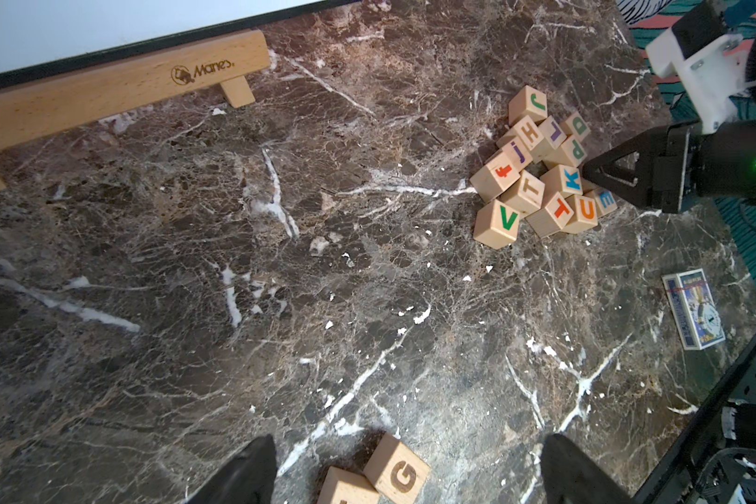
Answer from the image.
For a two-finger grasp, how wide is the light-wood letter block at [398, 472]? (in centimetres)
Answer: Approx. 3.9 centimetres
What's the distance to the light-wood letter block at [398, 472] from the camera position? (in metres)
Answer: Approx. 0.207 metres
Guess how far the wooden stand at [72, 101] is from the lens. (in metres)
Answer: Approx. 0.161 metres
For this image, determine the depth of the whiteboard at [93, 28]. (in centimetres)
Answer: Approx. 16.5 centimetres
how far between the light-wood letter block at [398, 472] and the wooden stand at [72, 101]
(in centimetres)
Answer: Approx. 27.0 centimetres
